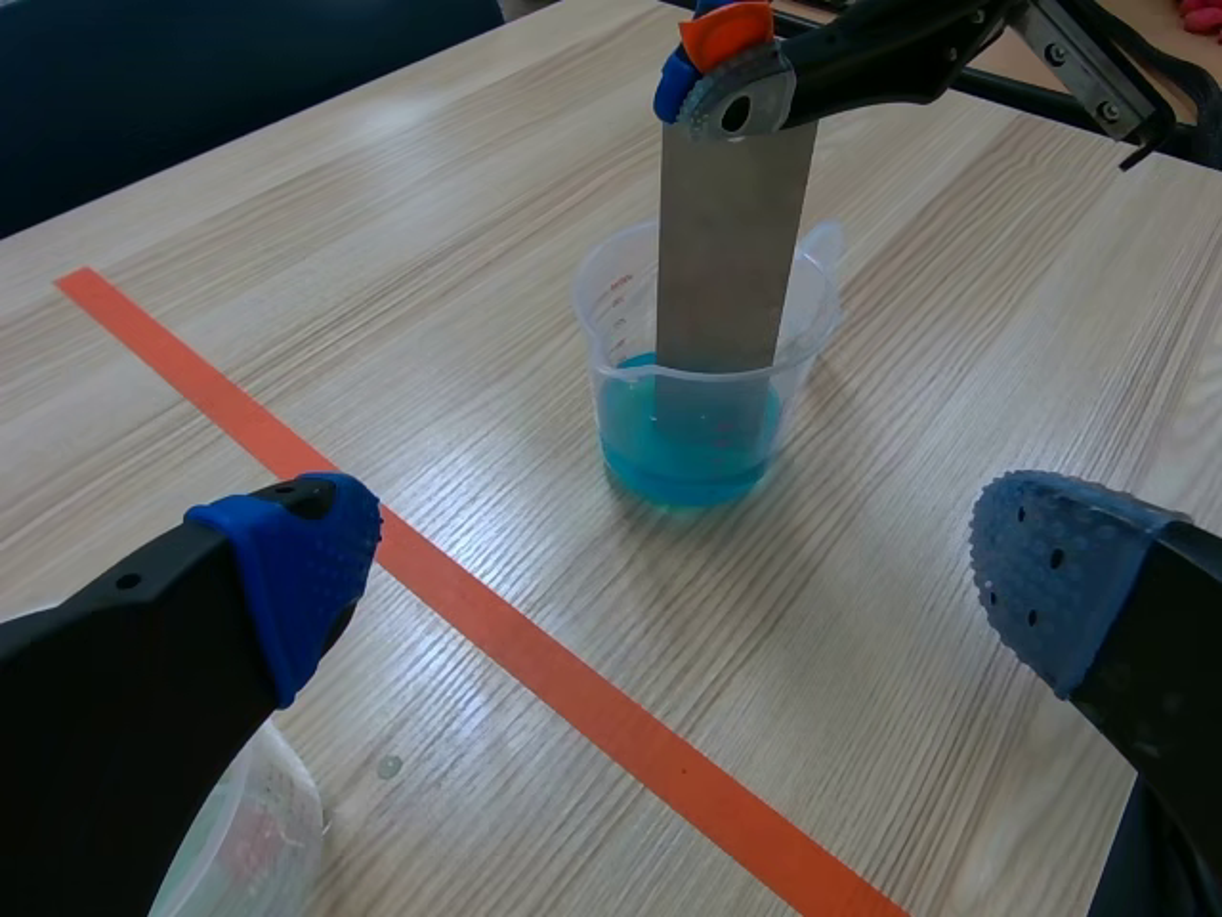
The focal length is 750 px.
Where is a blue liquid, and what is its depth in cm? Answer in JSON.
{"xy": [690, 447], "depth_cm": 28.1}
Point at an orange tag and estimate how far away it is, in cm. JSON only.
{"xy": [722, 33], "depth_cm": 18.1}
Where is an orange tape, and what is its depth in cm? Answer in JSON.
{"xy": [722, 810], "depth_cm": 23.6}
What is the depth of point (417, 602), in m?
0.28
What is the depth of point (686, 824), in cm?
23.3
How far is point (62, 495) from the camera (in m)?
0.31
